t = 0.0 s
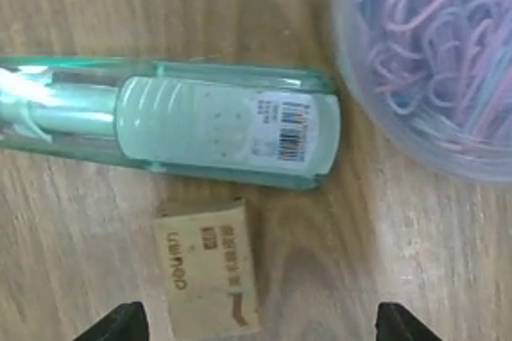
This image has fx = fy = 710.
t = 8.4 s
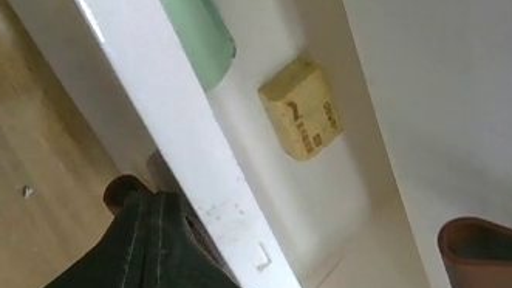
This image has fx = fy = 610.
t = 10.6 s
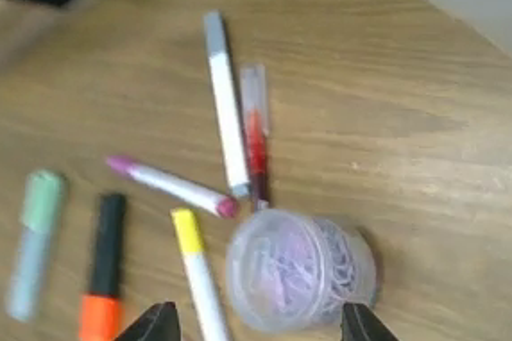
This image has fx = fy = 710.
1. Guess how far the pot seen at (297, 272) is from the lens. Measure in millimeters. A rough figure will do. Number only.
329
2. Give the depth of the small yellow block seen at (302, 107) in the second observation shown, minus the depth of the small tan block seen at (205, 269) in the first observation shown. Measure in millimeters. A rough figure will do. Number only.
60
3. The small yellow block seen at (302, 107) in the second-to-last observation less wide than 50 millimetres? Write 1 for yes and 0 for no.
1
